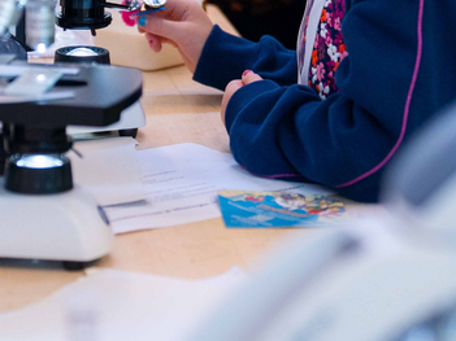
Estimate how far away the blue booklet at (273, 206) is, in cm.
226.6
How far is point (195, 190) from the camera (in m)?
2.311
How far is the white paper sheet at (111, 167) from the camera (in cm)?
232.7
